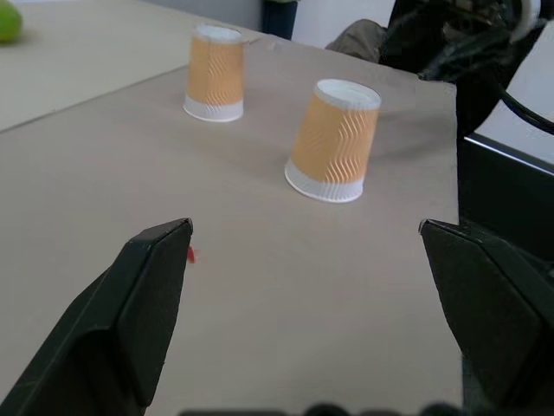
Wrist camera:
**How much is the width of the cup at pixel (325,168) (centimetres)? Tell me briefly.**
The cup at pixel (325,168): about 6.0 cm.

